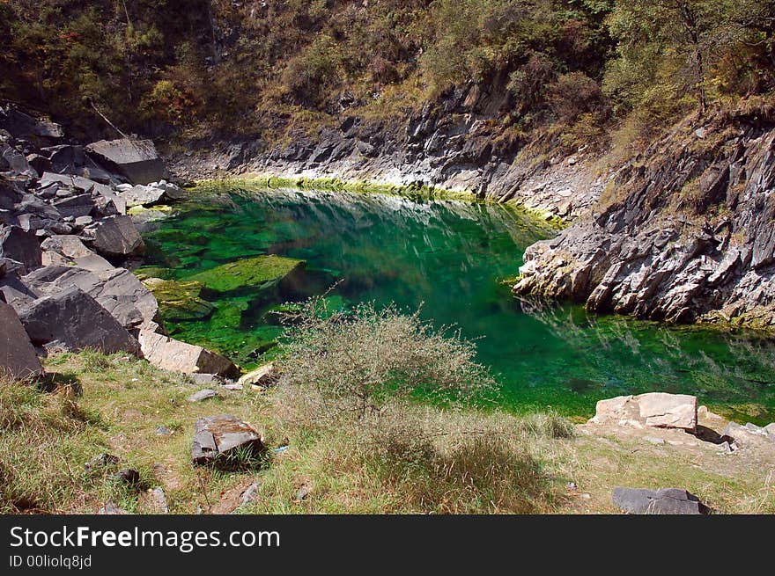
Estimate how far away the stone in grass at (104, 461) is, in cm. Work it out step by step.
Edges: (84, 467), (118, 457)
Actual size ≈ 37.3 cm
Size in the image = √((118 − 84)² + (467 − 457)²) = 35 px
Focal length ≈ 520 px
Depth = focal length × actual size / size in the image = 520 × 37.3 / 35 = 554.2 cm
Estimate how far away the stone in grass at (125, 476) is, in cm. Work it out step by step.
Edges: (113, 476), (140, 476)
Actual size ≈ 26.9 cm
Size in the image = 140 − 113 = 27 px
Depth = focal length × actual size / size in the image = 520 × 26.9 / 27 = 518.1 cm
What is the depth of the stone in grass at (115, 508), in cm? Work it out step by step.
Edges: (98, 514), (132, 514)
Actual size ≈ 32.3 cm
Size in the image = 132 − 98 = 34 px
Depth = focal length × actual size / size in the image = 520 × 32.3 / 34 = 494.0 cm
